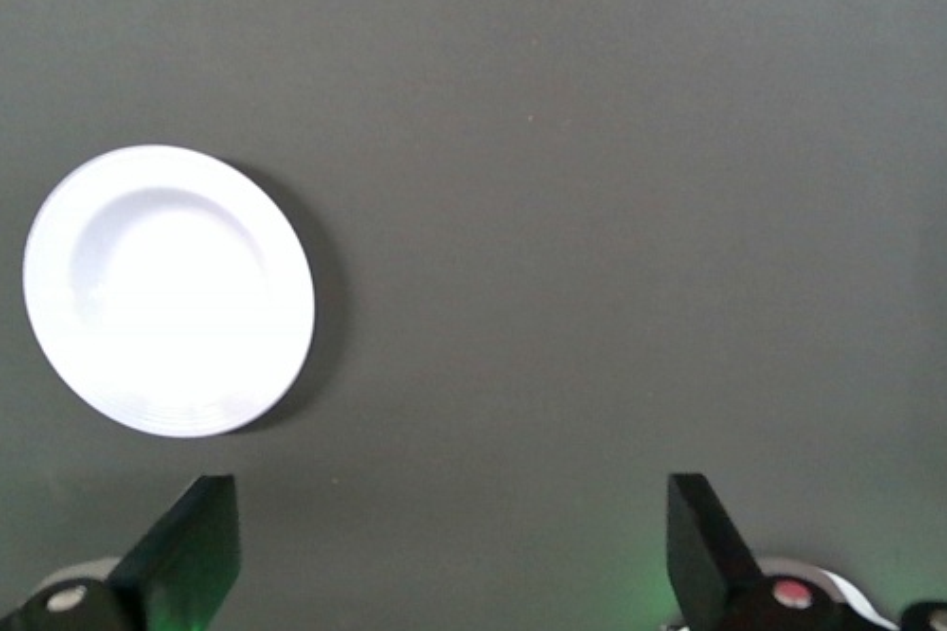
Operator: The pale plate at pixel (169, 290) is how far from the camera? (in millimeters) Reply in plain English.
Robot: The pale plate at pixel (169, 290) has a depth from the camera of 563 millimeters.
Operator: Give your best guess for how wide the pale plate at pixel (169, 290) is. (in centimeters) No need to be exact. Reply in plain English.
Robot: The physical width of the pale plate at pixel (169, 290) comes out to 22 centimeters.
